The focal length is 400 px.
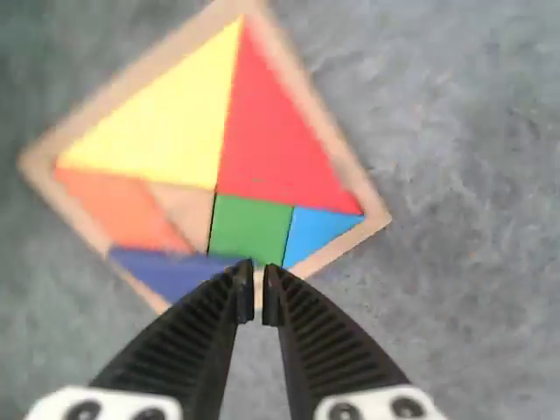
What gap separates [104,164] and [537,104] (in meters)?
0.209

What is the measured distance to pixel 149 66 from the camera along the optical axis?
0.175 meters

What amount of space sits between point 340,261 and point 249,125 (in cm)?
8.6

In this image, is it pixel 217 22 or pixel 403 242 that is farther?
pixel 403 242

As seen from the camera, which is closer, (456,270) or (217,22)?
(217,22)

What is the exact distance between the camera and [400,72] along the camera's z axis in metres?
0.184

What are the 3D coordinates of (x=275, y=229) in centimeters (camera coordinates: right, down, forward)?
(0.0, 1.2, 20.0)

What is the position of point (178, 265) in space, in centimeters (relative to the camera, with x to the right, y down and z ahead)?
(-4.9, 3.0, 20.1)

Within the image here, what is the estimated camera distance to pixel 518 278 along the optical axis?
222 millimetres

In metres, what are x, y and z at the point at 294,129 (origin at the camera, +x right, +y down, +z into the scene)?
(0.009, -0.035, 0.182)

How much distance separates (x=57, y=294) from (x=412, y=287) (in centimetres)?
18.8

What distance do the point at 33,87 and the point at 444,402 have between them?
0.280 metres

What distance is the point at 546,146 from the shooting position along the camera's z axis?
0.199m

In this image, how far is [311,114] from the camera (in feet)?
0.592

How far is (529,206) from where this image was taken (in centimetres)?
20.8

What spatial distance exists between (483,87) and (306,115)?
8.6cm

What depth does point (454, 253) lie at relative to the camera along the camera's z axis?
0.700 ft

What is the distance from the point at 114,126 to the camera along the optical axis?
0.182 m

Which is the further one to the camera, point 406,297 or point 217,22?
point 406,297

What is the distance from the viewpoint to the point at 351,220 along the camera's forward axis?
0.200 metres

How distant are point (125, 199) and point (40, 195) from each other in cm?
4.1
